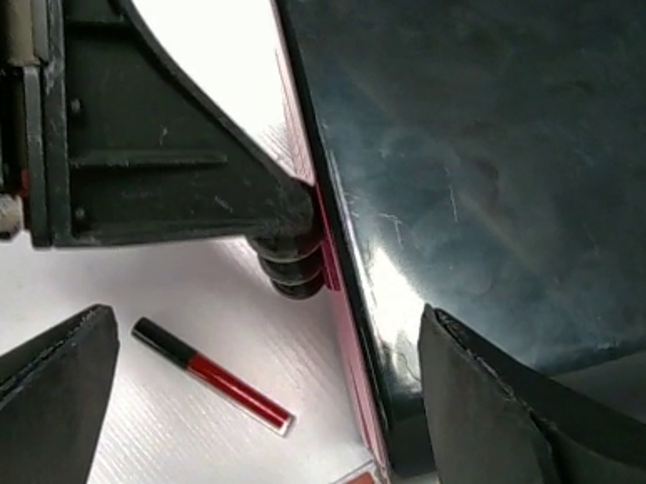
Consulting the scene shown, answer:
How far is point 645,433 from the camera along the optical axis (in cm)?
8.2

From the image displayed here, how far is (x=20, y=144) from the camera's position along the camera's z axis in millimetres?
178

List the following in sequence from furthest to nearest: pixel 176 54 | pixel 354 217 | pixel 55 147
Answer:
pixel 176 54, pixel 354 217, pixel 55 147

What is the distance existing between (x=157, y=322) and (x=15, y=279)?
0.091 metres

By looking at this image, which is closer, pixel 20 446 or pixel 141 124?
pixel 20 446

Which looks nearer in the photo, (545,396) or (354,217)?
(545,396)

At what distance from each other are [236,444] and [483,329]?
213mm

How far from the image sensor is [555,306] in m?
0.194

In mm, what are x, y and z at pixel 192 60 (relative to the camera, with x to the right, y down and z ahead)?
(-82, -114, 411)

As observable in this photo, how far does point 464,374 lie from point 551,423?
0.028m

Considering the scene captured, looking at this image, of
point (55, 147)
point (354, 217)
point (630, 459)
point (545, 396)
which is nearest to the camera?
point (630, 459)

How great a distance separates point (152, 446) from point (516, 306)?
0.247 m

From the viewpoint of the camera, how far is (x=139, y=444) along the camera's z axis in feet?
1.189

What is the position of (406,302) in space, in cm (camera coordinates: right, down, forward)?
(2.4, 1.8, 19.4)

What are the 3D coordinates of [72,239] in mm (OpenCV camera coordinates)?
(-69, -1, 178)

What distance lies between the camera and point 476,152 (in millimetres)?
204

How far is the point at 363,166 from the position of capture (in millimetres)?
203

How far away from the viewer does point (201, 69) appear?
0.410 meters

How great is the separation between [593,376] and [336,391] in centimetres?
19.5

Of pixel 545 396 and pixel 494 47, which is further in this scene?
pixel 494 47

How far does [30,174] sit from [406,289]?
110 mm

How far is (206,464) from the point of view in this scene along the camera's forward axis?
14.17 inches

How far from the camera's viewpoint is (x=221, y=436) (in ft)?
1.191
